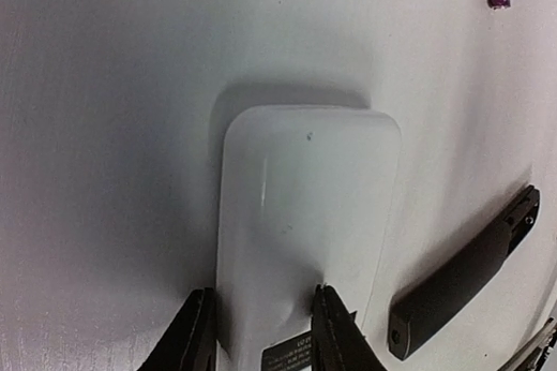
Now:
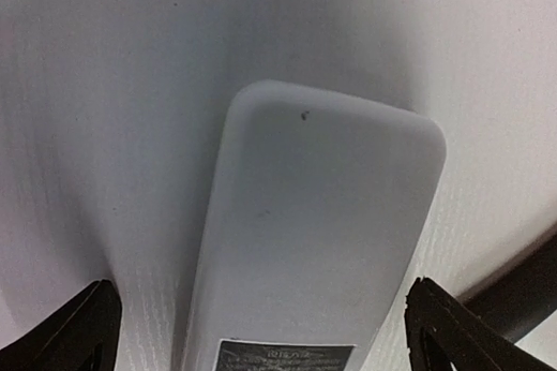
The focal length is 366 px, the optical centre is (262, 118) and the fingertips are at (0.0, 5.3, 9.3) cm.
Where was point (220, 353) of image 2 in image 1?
[262, 361]
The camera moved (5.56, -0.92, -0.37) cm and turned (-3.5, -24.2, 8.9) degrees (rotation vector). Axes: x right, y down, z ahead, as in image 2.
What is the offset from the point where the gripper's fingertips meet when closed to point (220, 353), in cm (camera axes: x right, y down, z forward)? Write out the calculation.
In image 1: (262, 361)
Lens distortion: large, but it has little effect on this depth
With the camera's turn undone = (262, 361) rotated by (3.5, 24.2, -8.9) degrees = (464, 340)
Disparity in x = 464 - 220 = 244 px
Pixels from centre = 464 - 262 = 202 px
Depth = (focal length * move right - pixels from centre * move ahead) / disparity = (366 * 5.56 - 202 * (-0.37)) / 244 = (2034.96 - (-74.74)) / 244 = 2109.7 / 244 = 8.6 cm
Right of the camera: about -1.2 cm
Down from the camera: about 6.5 cm
From the fingertips = (right, down, depth) - fingertips = (-1.2, 6.5, 8.6) - (0.0, 5.3, 9.3) = (-1.2, 1.2, -0.7) cm
If I closed now, would that point be between the fingertips? yes
